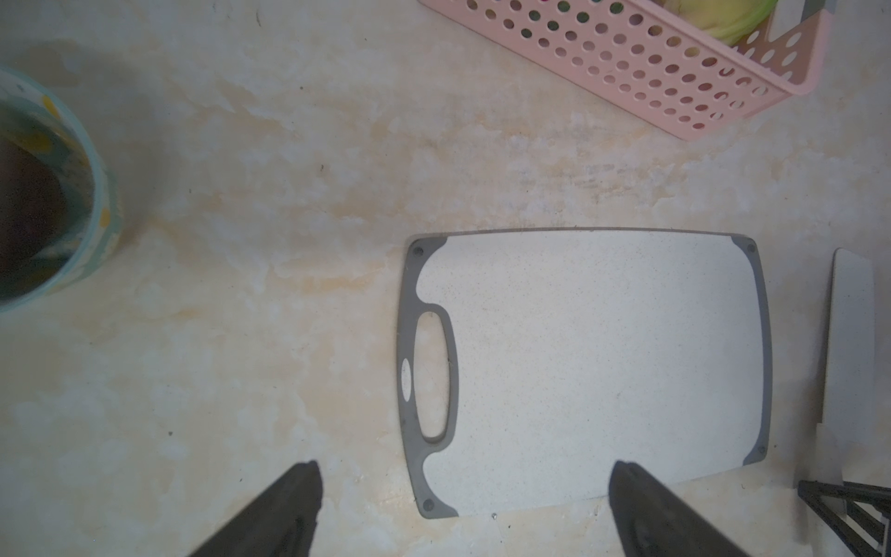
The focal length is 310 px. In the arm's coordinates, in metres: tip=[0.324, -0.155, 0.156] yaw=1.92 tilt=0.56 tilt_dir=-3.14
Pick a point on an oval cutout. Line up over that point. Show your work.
Oval cutout: at (431, 356)
Spot straight below the gripper: (412, 370)
Gap right in the image ≈ 0.014 m
Gap up in the image ≈ 0.010 m
Image right, in the arm's axes = (cos(yaw), sin(yaw)) = (cos(1.92), sin(1.92)) = (-0.342, 0.940)
Image up, in the arm's axes = (-sin(yaw), cos(yaw)) = (-0.940, -0.342)
Move = gap right × image right + gap up × image up = 0.014 × (-0.342, 0.940) + 0.010 × (-0.940, -0.342) = (-0.014, 0.010) m
New position = tip + move = (0.324, -0.155) + (-0.014, 0.010) = (0.310, -0.145) m
Length of the move = √((-0.014)² + 0.010²) = 0.017 m
Already lined up (within 0.02 m)? 0.017 < 0.02, so yes
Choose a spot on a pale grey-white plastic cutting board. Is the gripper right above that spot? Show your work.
Pale grey-white plastic cutting board: at (608, 331)
Spot straight below the gripper: (412, 370)
Gap right in the image ≈ 0.163 m
Gap up in the image ≈ 0.025 m
Image right, in the arm's axes = (cos(yaw), sin(yaw)) = (cos(1.92), sin(1.92)) = (-0.342, 0.940)
Image up, in the arm's axes = (-sin(yaw), cos(yaw)) = (-0.940, -0.342)
Move = gap right × image right + gap up × image up = 0.163 × (-0.342, 0.940) + 0.025 × (-0.940, -0.342) = (-0.079, 0.145) m
New position = tip + move = (0.324, -0.155) + (-0.079, 0.145) = (0.245, -0.010) m
Length of the move = √((-0.079)² + 0.145²) = 0.165 m
Lined up (within 0.02 m)? 0.165 ≥ 0.02, so no
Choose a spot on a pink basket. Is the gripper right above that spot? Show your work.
Pink basket: at (623, 47)
Spot straight below the gripper: (412, 370)
Gap right in the image ≈ 0.138 m
Gap up in the image ≈ 0.210 m
Image right, in the arm's axes = (cos(yaw), sin(yaw)) = (cos(1.92), sin(1.92)) = (-0.342, 0.940)
Image up, in the arm's axes = (-sin(yaw), cos(yaw)) = (-0.940, -0.342)
Move = gap right × image right + gap up × image up = 0.138 × (-0.342, 0.940) + 0.210 × (-0.940, -0.342) = (-0.245, 0.058) m
New position = tip + move = (0.324, -0.155) + (-0.245, 0.058) = (0.079, -0.097) m
Length of the move = √((-0.245)² + 0.058²) = 0.252 m
Lined up (within 0.02 m)? 0.252 ≥ 0.02, so no
